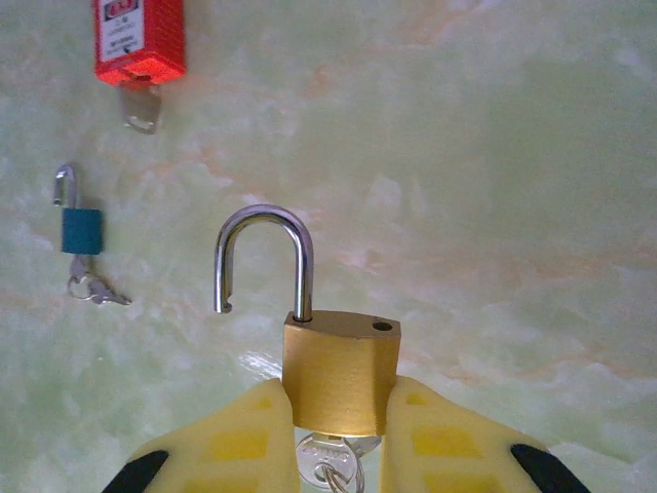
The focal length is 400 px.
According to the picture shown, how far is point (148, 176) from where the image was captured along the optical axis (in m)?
0.204

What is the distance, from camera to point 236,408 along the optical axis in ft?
0.250

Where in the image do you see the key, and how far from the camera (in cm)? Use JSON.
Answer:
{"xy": [326, 457], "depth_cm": 9.1}

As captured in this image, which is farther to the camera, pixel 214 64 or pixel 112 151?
pixel 112 151

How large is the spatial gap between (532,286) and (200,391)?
155mm

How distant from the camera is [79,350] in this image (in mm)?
228

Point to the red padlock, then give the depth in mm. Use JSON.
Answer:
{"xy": [138, 38], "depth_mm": 178}

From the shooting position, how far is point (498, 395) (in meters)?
0.141

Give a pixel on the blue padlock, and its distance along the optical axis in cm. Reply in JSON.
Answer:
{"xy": [79, 229], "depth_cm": 21.0}

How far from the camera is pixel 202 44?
190 mm

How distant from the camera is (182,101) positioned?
195 millimetres

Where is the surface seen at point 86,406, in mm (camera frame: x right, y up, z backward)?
(-140, -91, -226)

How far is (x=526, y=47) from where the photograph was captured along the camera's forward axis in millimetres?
136

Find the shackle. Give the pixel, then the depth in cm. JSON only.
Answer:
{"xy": [262, 257], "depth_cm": 17.8}

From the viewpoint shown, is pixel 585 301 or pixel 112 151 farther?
pixel 112 151

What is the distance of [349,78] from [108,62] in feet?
0.381

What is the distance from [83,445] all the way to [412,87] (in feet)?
0.845

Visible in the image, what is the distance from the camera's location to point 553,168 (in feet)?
0.436

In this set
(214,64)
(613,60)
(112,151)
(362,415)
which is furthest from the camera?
(112,151)

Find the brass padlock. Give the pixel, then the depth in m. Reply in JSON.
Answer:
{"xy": [341, 370], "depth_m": 0.080}

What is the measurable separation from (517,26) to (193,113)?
0.469 feet

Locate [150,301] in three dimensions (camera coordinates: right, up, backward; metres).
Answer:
(-0.093, -0.028, -0.205)
